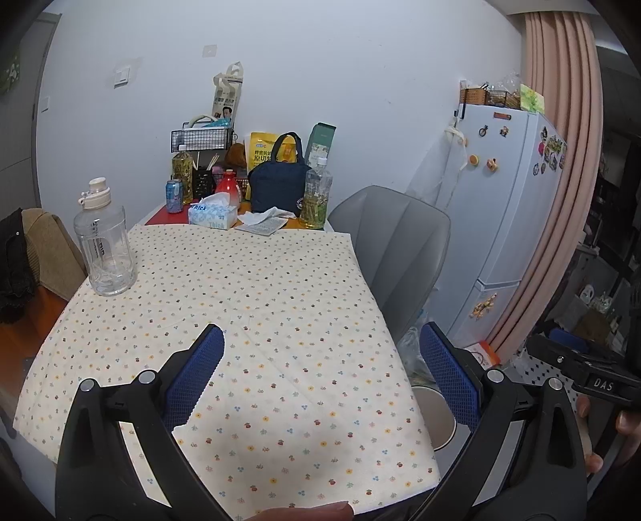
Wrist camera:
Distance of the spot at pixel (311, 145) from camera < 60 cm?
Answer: no
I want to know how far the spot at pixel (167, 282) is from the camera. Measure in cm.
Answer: 45.0 cm
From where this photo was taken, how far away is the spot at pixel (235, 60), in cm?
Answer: 80.0 cm
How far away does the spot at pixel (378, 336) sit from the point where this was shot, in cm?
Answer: 43.0 cm
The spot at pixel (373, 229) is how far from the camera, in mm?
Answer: 903 mm
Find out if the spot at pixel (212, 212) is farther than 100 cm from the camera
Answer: no
